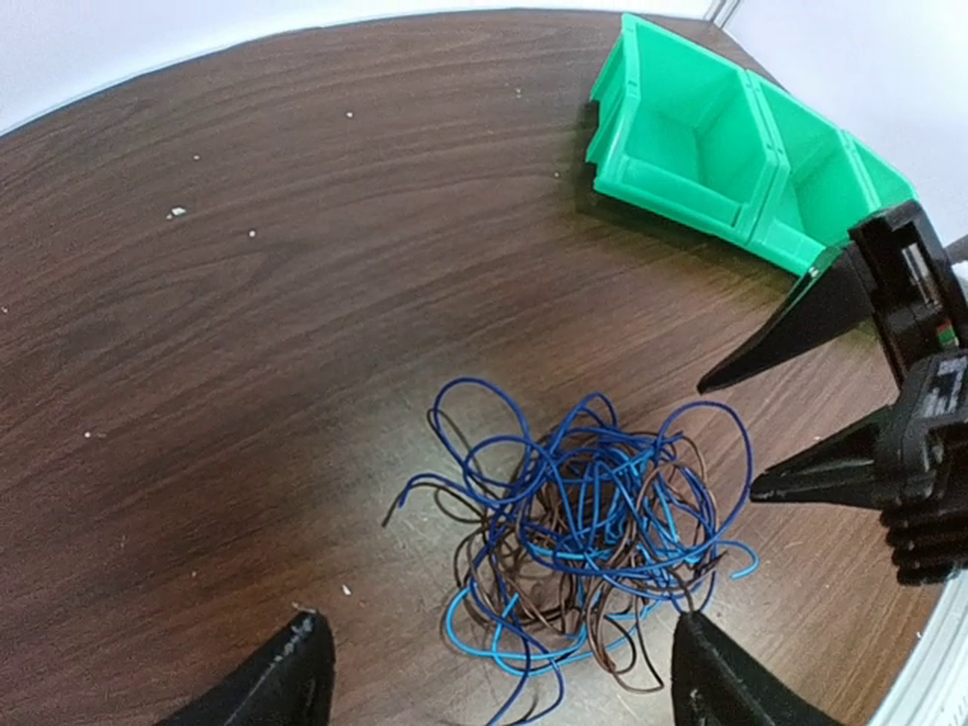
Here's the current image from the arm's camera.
<question>Move the jaws to point at the green plastic bin at (684, 150): how far each way?
[A] right by 16.0 cm / up by 10.6 cm
[B] right by 16.0 cm / down by 10.6 cm
[C] left by 16.0 cm / up by 10.6 cm
[D] left by 16.0 cm / down by 10.6 cm</question>
<answer>A</answer>
<question>How far must you still advance to be level with the green plastic bin at (684, 150)?
[A] 74.7 cm
[B] 145.9 cm
[C] 284.9 cm
[D] 38.2 cm</question>
<answer>D</answer>
